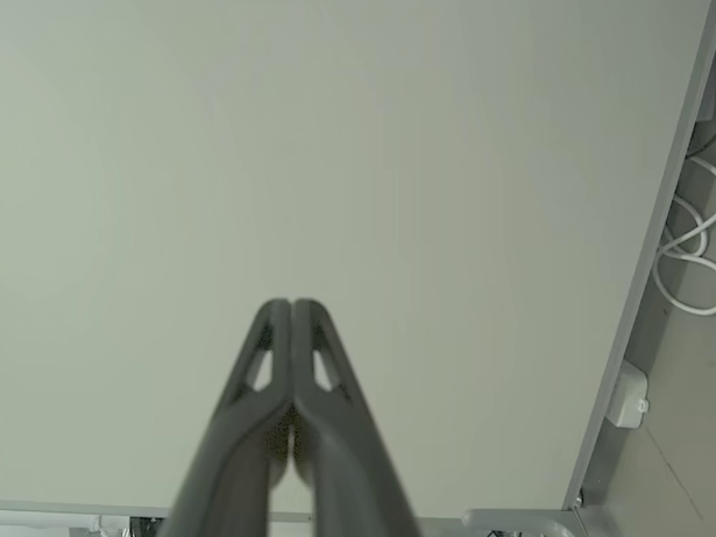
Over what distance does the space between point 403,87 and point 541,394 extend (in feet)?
1.667

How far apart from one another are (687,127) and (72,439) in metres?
0.974

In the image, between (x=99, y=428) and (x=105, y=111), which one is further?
(x=99, y=428)

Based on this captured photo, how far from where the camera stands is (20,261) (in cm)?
72.3

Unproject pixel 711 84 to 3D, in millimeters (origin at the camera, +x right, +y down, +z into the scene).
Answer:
(442, -231, 758)

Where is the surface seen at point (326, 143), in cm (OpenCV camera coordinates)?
(-4.0, -15.1, 69.7)

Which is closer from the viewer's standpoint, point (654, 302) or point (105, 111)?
point (105, 111)

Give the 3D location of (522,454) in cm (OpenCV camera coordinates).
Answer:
(26.4, 30.4, 94.6)

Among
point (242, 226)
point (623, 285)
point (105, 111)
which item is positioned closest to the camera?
point (105, 111)

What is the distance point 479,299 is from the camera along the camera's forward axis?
809 mm

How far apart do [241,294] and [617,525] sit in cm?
74.4

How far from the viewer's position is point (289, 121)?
682mm

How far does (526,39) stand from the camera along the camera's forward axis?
66.6 centimetres

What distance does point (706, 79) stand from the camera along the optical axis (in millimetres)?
704

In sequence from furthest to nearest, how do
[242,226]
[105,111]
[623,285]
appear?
[623,285] → [242,226] → [105,111]

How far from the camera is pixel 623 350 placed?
2.820 ft

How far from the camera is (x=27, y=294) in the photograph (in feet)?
2.448

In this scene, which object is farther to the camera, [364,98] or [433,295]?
[433,295]

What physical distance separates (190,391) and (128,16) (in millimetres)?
521

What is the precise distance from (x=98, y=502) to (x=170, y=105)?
69.2cm

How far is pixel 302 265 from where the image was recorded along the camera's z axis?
765 mm

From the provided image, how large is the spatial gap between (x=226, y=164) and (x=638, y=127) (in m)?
0.501

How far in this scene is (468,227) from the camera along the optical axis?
76.0cm
